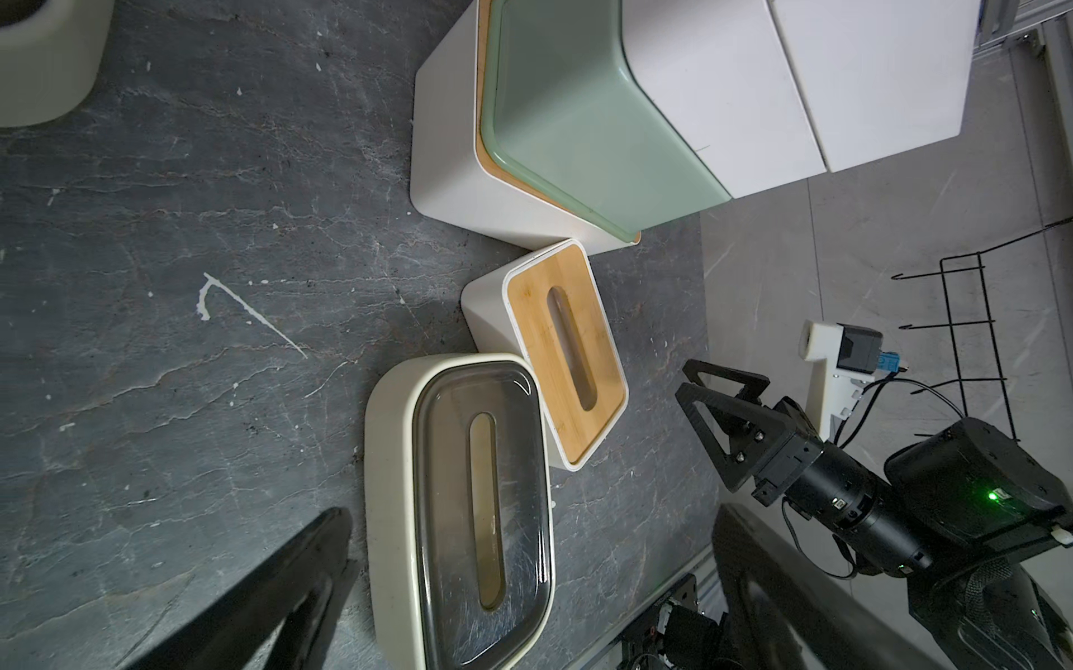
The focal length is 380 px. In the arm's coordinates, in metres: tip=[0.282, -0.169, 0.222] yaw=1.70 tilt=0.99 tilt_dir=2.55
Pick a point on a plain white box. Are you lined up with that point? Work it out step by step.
Plain white box: pixel (486, 303)
Where the gripper would land if lowered vertically: (304, 457)
Offset right in the image: about 0.110 m
Offset up in the image: about 0.107 m
Image right, in the arm's axes = (cos(yaw), sin(yaw)) = (cos(1.70), sin(1.70)) = (-0.129, 0.992)
Image up, in the arm's axes = (-sin(yaw), cos(yaw)) = (-0.992, -0.129)
Move = offset right * image right + offset up * image up = 0.110 * (-0.129, 0.992) + 0.107 * (-0.992, -0.129) = (-0.120, 0.095) m
New position = tip + move = (0.282, -0.169) + (-0.120, 0.095) = (0.162, -0.074) m
Length of the move = sqrt((-0.120)^2 + 0.095^2) = 0.153 m
Lined up (within 0.02 m)? 0.153 >= 0.02, so no
